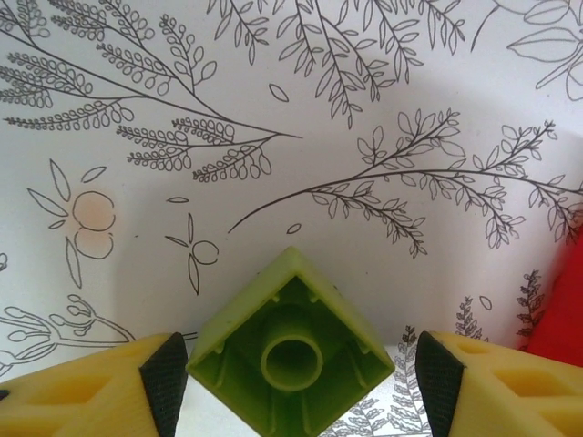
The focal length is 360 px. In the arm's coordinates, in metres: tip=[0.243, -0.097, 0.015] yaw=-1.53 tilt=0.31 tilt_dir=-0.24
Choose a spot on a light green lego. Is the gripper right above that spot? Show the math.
Light green lego: pixel (291, 319)
Going straight down, the gripper lands at: (301, 348)
Offset right in the picture ≈ -0.003 m
Offset up in the picture ≈ 0.012 m
Picture right, in the arm's axes = (cos(yaw), sin(yaw)) = (cos(-1.53), sin(-1.53)) = (0.041, -0.999)
Picture up, in the arm's axes = (-sin(yaw), cos(yaw)) = (0.999, 0.041)
Move = offset right × picture right + offset up × picture up = -0.003 × (0.041, -0.999) + 0.012 × (0.999, 0.041) = (0.012, 0.003) m
Target = tip + move = (0.243, -0.097) + (0.012, 0.003) = (0.255, -0.094) m
Length of the move = √(0.012² + 0.003²) = 0.012 m
Lined up (within 0.02 m)? 0.012 < 0.02, so yes
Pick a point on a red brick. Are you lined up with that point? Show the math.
Red brick: pixel (563, 309)
Going straight down, the gripper lands at: (301, 348)
Offset right in the picture ≈ 0.068 m
Offset up in the picture ≈ 0.009 m
Picture right, in the arm's axes = (cos(yaw), sin(yaw)) = (cos(-1.53), sin(-1.53)) = (0.041, -0.999)
Picture up, in the arm's axes = (-sin(yaw), cos(yaw)) = (0.999, 0.041)
Move = offset right × picture right + offset up × picture up = 0.068 × (0.041, -0.999) + 0.009 × (0.999, 0.041) = (0.012, -0.068) m
Target = tip + move = (0.243, -0.097) + (0.012, -0.068) = (0.255, -0.165) m
Length of the move = √(0.012² + (-0.068)²) = 0.069 m
Lined up (within 0.02 m)? 0.069 ≥ 0.02, so no
